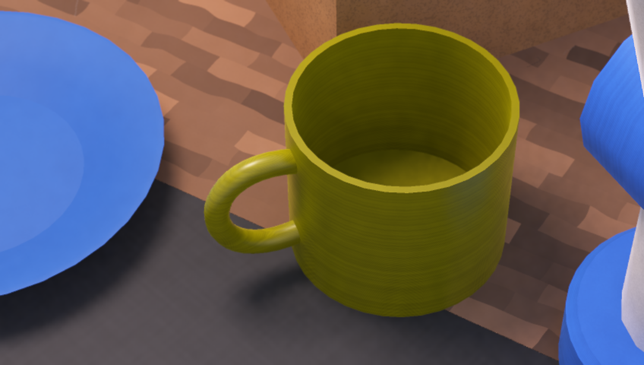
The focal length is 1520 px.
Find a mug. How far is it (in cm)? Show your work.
Pixel: (388, 136)
Opposite edges: (322, 292), (448, 31)
Apparent size = √((448 − 322)² + (292 − 31)²) = 290 px
True size ≈ 11.7 cm
Depth = focal length × true size ÷ apparent size = 1520 × 11.7 ÷ 290 = 61.3 cm
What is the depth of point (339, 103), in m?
0.635
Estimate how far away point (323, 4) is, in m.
0.656
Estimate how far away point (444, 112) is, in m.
0.642
